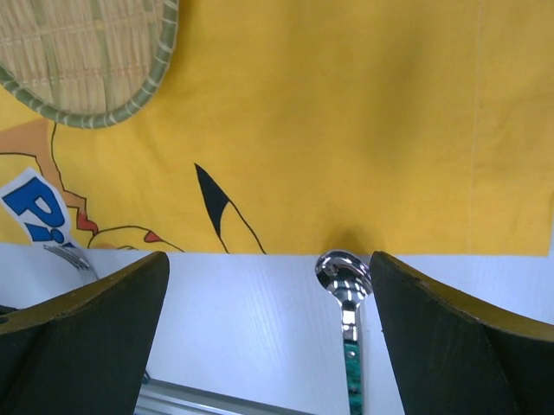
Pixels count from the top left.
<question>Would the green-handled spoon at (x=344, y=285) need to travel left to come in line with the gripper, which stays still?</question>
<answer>yes</answer>
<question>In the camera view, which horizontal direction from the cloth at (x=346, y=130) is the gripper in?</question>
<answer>left</answer>
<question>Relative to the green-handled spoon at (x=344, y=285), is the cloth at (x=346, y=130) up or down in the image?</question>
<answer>up</answer>
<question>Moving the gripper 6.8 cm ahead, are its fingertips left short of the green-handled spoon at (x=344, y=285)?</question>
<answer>no</answer>
